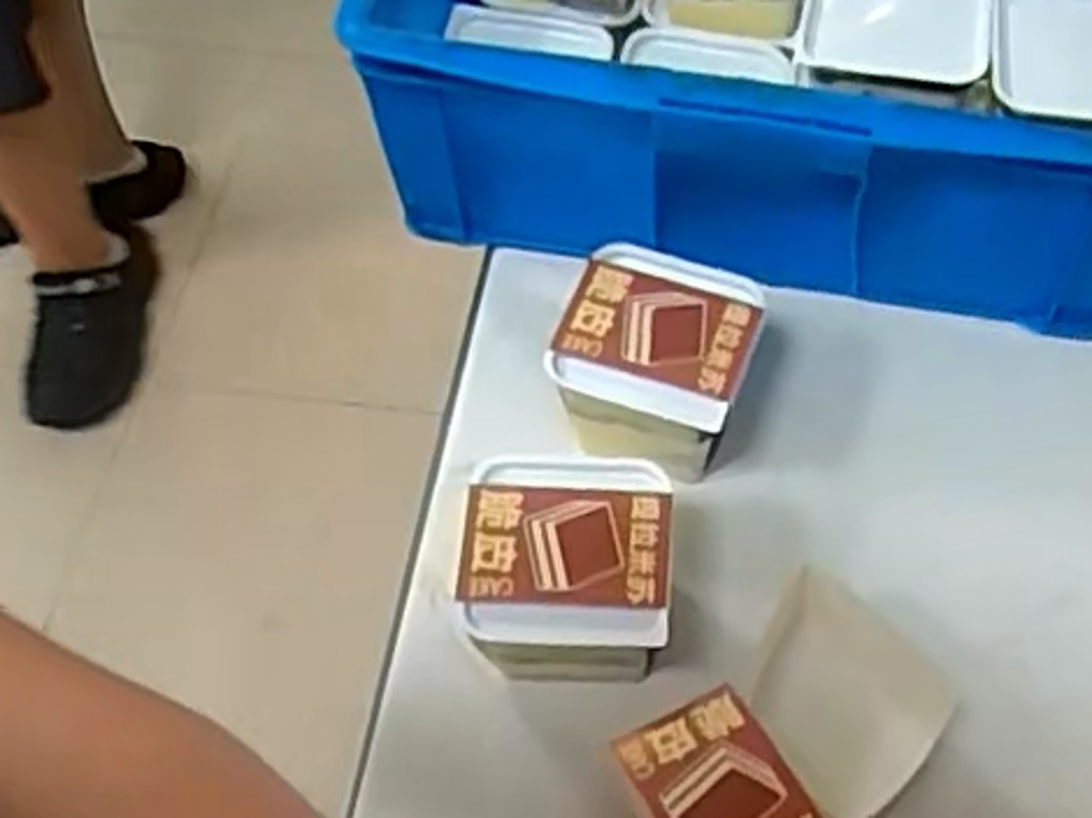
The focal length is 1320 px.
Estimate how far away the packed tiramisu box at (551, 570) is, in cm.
63.3
